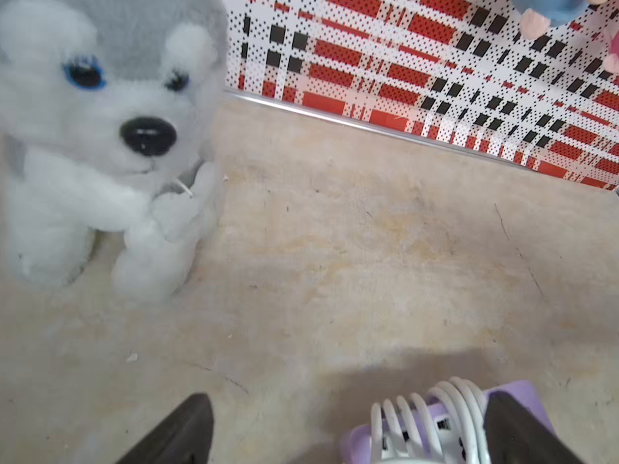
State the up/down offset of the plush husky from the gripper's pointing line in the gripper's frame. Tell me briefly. Roughly 0.095 m up.
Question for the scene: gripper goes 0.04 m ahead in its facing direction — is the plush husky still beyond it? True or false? true
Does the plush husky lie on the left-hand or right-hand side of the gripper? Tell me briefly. Left, I think.
